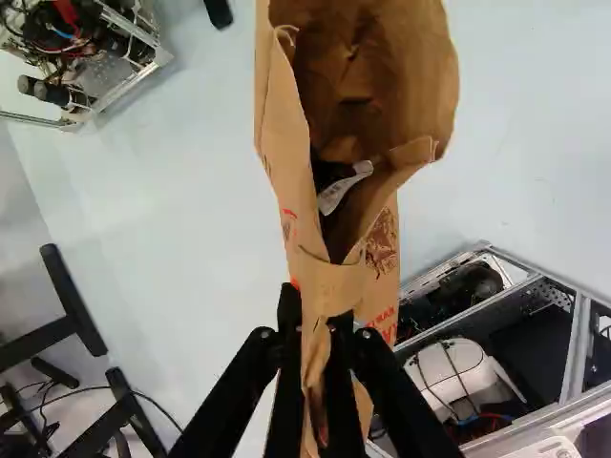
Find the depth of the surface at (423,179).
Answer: 73.1 centimeters
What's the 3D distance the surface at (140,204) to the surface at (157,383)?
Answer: 88.8 centimeters
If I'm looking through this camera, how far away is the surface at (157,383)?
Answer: 112.0 centimeters
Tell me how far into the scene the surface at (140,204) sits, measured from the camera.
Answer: 91.8 centimeters
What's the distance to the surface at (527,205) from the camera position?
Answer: 69.5 centimeters
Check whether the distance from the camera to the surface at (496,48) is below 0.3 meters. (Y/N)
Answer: N
